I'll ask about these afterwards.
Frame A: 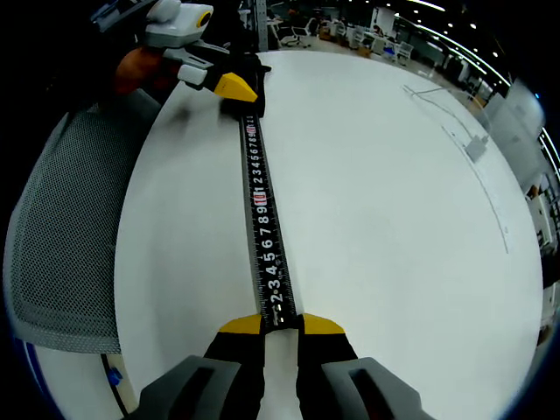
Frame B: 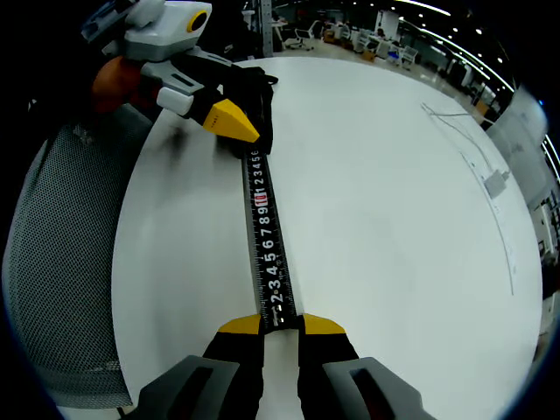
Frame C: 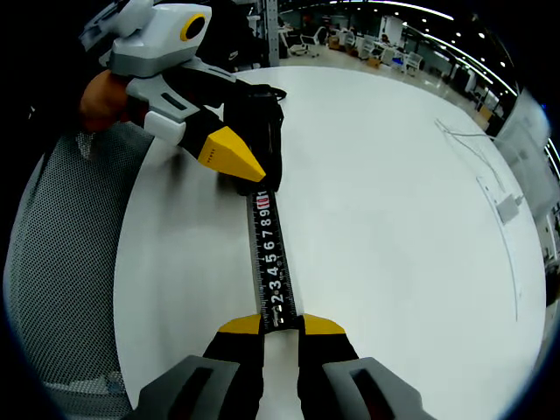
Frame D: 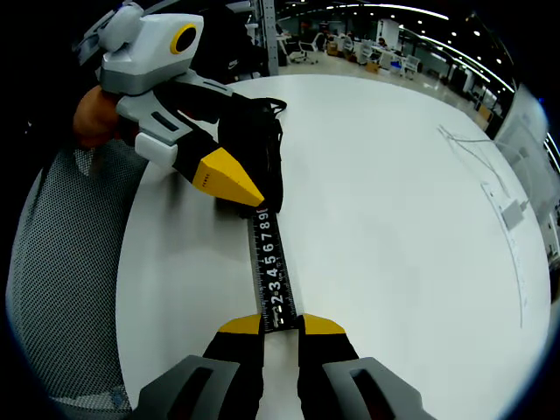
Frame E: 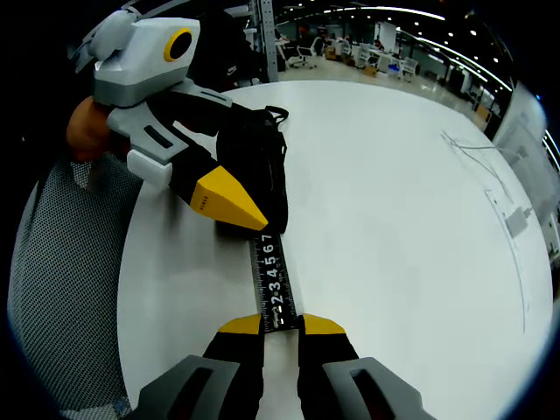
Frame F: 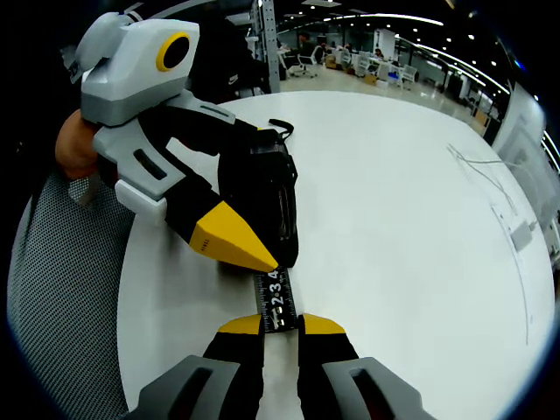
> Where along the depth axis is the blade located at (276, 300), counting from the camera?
110 mm.
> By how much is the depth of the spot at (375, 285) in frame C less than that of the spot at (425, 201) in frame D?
33 mm.
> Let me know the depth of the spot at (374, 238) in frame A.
143 mm.
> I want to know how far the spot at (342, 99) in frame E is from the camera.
322 mm.
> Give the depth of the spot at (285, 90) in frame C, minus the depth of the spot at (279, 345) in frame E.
178 mm.
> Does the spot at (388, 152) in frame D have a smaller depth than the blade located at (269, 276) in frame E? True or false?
False.
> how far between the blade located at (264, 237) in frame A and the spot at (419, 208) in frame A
158 mm.
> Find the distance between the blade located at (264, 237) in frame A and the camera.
136 mm.
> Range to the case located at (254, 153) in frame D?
135 mm.
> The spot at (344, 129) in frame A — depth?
194 mm.
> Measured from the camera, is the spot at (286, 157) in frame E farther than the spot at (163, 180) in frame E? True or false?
True.
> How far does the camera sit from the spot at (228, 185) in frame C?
184 mm.
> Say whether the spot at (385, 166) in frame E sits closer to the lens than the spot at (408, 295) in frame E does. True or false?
False.
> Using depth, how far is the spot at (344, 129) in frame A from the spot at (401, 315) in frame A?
205 mm.
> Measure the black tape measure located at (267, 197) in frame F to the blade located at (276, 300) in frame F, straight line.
64 mm.
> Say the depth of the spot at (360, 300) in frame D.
125 mm.
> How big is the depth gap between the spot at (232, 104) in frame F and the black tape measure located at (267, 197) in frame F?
305 mm.
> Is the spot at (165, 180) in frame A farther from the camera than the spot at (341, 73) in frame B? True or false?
False.
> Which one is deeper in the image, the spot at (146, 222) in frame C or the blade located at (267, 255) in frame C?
The spot at (146, 222) in frame C.
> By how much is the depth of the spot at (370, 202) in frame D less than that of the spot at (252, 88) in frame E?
226 mm.
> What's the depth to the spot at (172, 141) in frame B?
218 mm.
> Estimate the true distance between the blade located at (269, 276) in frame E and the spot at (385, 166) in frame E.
190 mm.
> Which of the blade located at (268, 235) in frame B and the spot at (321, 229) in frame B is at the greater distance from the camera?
The spot at (321, 229) in frame B.
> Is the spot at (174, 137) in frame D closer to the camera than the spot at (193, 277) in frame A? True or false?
True.
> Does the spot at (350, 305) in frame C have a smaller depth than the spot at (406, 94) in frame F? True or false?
True.
